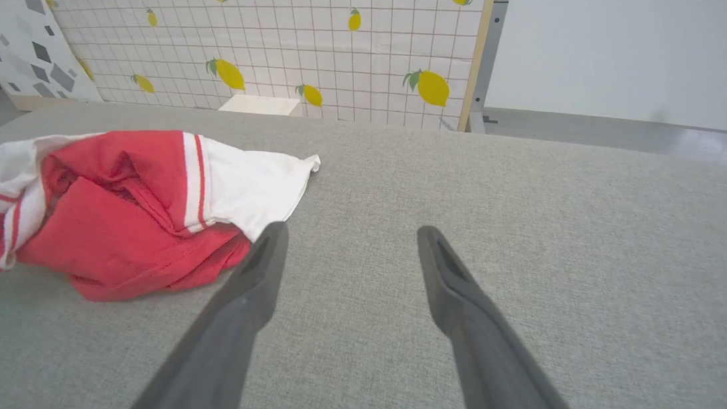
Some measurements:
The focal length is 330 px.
Operator: Which is closer: pixel [56, 112], pixel [315, 364]?
Robot: pixel [315, 364]
Operator: What depth does the camera see the garment at pixel [115, 210] at?
Robot: approx. 21.6 cm
Operator: From the camera's point of view, is pixel [127, 263] more than 10 cm away? Return a boolean.
Robot: true
Operator: Depth order question: does pixel [526, 14] come after pixel [246, 211] going away from the camera? Return a boolean.
Robot: true
